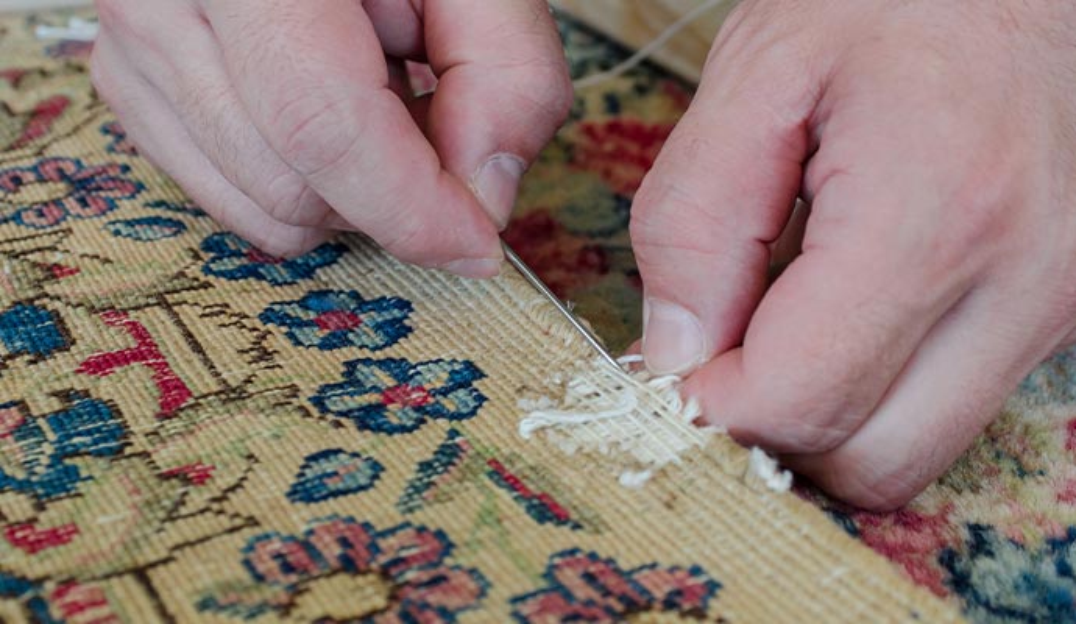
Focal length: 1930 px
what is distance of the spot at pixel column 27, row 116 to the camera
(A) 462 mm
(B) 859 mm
A
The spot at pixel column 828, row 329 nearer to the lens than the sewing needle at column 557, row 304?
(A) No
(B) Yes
B
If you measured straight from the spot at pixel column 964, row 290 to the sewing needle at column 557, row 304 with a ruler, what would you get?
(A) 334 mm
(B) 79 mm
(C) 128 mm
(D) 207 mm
B
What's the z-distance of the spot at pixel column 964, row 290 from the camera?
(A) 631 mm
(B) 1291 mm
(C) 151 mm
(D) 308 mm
D
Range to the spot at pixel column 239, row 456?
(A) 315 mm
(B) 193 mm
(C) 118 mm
A
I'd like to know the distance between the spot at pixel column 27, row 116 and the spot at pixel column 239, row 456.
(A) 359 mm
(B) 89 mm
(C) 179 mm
C
